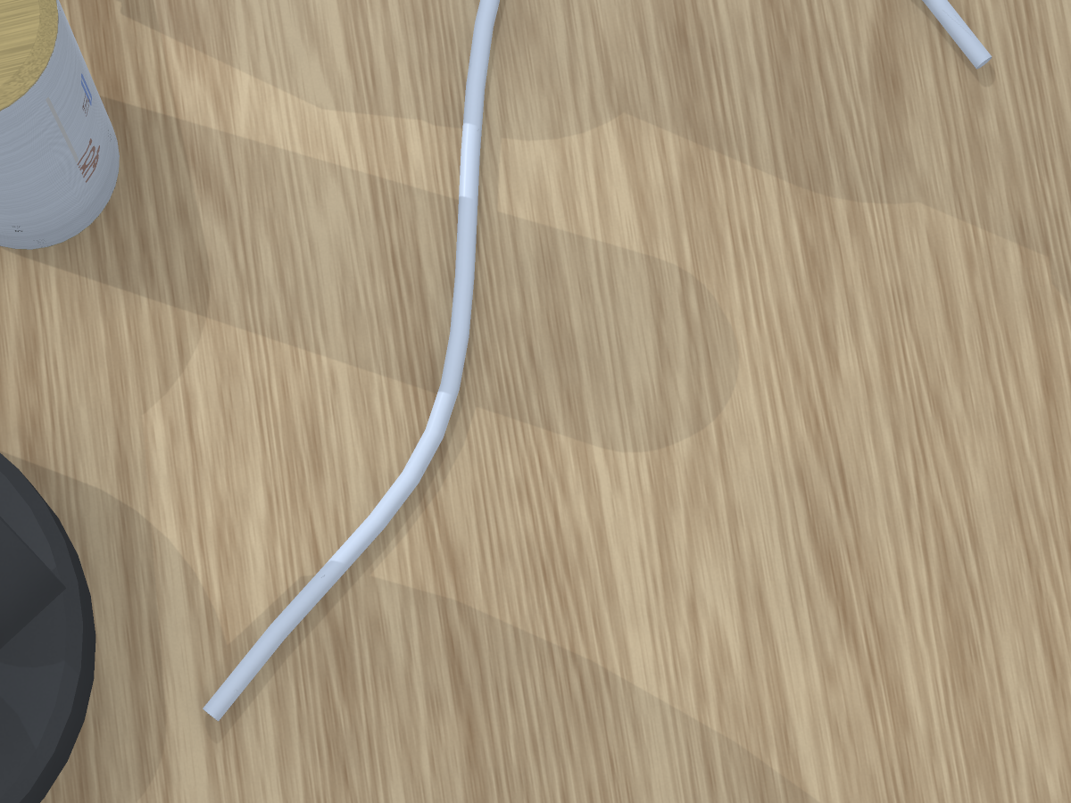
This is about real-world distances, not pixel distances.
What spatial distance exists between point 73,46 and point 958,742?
12.40 inches

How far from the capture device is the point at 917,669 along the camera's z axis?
83.8 centimetres

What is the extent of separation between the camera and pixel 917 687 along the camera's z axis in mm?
837

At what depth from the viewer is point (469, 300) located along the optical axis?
853 millimetres

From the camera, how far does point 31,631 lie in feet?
2.629

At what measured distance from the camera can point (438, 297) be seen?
2.816 ft

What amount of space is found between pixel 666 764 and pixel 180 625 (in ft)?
0.473

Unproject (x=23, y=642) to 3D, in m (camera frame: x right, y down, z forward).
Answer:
(-0.140, 0.066, 0.801)

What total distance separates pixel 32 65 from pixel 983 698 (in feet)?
1.058

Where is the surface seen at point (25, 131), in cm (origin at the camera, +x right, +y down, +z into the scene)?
(-13.2, -7.0, 75.6)

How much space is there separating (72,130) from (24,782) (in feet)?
0.580

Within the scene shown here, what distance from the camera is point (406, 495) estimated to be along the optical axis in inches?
33.14

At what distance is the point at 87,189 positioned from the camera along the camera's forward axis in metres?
0.831

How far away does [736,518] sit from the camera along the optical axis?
846mm

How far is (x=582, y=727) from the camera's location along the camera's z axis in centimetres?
83.3

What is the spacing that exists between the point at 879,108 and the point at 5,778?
0.321 metres

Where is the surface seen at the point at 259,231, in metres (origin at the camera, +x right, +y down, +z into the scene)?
(-0.081, -0.050, 0.861)

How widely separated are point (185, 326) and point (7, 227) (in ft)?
0.197
